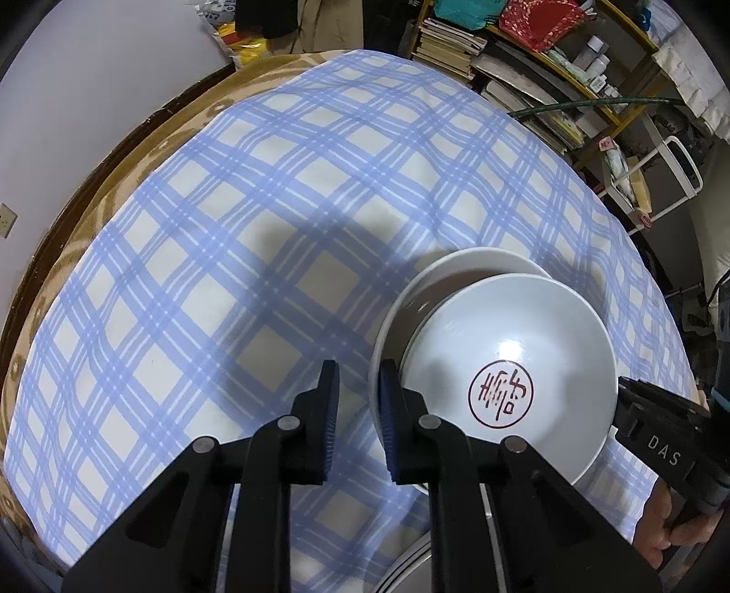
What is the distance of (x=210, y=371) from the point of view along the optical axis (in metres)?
0.145

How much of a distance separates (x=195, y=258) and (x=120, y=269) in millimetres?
76

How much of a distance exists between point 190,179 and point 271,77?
18.1 centimetres

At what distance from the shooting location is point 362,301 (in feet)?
0.543

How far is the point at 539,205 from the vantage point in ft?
0.737

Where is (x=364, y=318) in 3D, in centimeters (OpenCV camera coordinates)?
(0.2, 1.2, 16.3)

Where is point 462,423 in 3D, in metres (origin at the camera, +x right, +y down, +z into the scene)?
(0.057, 0.070, 0.140)

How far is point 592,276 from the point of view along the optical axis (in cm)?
20.9

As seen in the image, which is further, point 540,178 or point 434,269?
point 540,178

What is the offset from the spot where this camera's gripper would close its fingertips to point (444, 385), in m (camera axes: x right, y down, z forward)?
(0.044, 0.012, 0.009)

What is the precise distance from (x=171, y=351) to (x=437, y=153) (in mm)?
252

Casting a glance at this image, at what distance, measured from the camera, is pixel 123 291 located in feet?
0.488

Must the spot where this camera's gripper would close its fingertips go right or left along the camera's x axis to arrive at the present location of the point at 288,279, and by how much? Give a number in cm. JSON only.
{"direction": "left", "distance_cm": 4.4}

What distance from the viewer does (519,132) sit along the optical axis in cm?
25.6

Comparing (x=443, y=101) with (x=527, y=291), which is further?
(x=443, y=101)

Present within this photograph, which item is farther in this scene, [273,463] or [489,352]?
[489,352]

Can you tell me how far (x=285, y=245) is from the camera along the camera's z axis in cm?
16.9

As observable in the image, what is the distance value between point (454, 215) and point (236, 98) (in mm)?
264

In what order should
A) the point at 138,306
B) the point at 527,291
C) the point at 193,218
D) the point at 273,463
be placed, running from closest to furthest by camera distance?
the point at 273,463 < the point at 527,291 < the point at 138,306 < the point at 193,218

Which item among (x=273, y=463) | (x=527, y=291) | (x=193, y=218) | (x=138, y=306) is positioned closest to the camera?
(x=273, y=463)

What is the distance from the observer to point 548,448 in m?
0.118

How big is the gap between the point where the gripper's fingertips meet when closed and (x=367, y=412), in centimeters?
3.8

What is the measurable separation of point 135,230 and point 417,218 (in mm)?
220

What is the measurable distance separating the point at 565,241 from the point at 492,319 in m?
0.167

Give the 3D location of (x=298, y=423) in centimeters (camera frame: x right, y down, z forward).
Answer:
(-1.9, 3.7, 7.6)

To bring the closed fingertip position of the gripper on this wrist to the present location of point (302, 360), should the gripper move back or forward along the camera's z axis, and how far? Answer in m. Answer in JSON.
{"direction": "forward", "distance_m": 0.024}

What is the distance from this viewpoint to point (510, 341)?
14.1 cm
